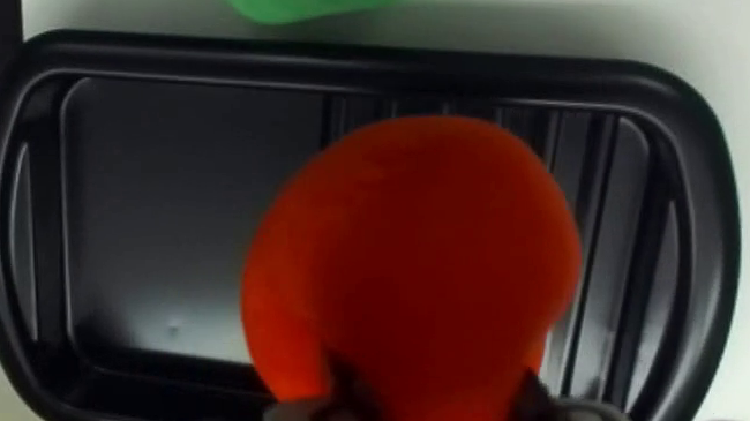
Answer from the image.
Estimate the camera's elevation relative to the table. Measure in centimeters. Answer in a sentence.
It's 29.7 centimeters up.
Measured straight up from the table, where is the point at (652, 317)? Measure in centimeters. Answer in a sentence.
It's 1.7 centimeters up.
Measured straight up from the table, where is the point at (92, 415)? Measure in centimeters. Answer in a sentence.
It's 2.9 centimeters up.
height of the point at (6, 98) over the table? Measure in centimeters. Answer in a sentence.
It's 3.0 centimeters up.
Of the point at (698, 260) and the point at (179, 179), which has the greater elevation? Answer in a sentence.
The point at (698, 260) is higher.
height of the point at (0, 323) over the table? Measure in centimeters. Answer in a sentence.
Its height is 2.8 centimeters.
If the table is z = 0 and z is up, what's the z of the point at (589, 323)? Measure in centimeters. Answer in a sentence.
Its height is 0.0 centimeters.
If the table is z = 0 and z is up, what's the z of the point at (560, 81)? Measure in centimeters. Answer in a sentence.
It's 2.9 centimeters up.
